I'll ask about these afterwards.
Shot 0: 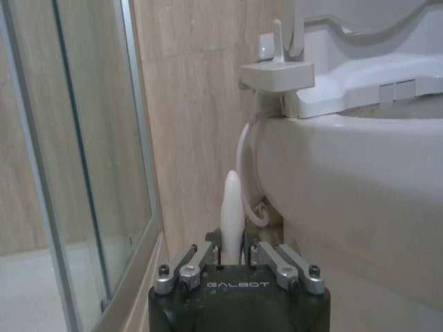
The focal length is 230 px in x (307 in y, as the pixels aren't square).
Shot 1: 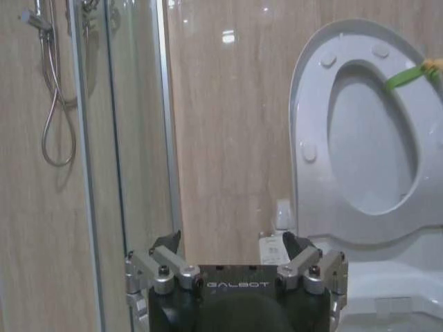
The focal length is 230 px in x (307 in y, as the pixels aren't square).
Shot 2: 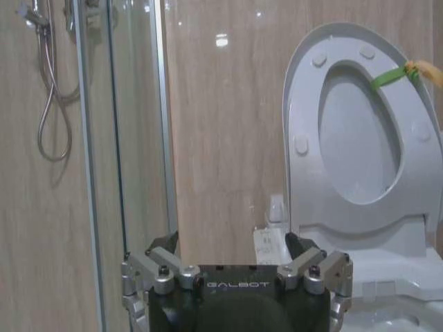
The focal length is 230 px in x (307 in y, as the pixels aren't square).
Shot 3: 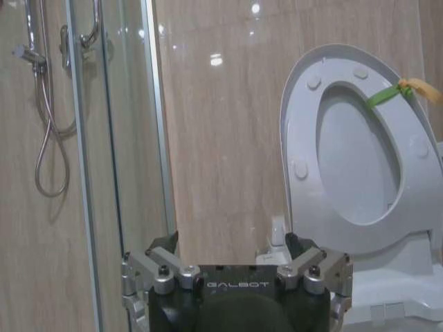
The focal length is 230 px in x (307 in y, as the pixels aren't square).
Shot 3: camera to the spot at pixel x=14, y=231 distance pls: around 97.4 centimetres
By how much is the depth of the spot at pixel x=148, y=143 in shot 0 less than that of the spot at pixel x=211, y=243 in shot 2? 15.9 centimetres
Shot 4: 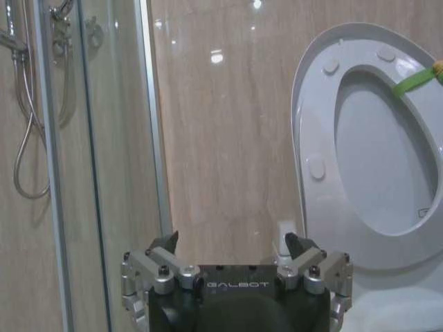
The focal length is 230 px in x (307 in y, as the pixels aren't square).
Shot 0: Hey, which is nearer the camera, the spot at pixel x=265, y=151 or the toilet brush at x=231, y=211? the toilet brush at x=231, y=211
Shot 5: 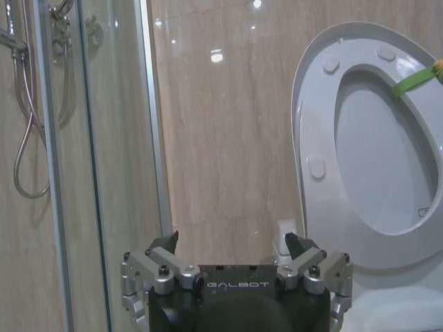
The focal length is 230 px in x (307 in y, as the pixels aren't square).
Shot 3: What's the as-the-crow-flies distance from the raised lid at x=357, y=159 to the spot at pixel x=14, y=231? around 135.2 centimetres
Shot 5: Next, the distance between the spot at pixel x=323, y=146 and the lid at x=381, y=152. around 17.0 centimetres
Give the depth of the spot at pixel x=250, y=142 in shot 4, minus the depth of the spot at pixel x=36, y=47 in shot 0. 51.6 centimetres
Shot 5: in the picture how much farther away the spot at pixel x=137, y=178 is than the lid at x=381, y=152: around 13.1 centimetres
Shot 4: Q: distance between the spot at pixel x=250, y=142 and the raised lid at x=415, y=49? around 49.7 centimetres
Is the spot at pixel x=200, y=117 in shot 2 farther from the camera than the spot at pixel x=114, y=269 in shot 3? yep
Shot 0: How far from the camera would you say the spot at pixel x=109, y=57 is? around 59.7 centimetres
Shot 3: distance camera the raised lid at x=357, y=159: around 64.0 centimetres
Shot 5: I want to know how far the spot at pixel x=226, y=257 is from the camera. around 81.9 centimetres
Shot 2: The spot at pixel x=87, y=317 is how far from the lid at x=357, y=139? around 117.3 centimetres
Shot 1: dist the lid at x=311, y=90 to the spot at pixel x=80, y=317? around 114.9 centimetres
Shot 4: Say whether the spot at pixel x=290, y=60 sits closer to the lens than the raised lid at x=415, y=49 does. nope
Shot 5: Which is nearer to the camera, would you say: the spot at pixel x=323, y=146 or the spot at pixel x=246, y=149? the spot at pixel x=323, y=146
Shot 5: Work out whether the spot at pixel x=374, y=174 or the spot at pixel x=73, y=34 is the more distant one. the spot at pixel x=374, y=174
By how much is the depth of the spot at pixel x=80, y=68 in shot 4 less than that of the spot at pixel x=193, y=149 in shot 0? 30.0 centimetres
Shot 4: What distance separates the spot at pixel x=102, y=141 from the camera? around 51.0 centimetres
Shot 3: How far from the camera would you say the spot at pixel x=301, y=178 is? around 57.8 centimetres
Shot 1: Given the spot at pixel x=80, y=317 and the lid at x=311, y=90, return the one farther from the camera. the spot at pixel x=80, y=317
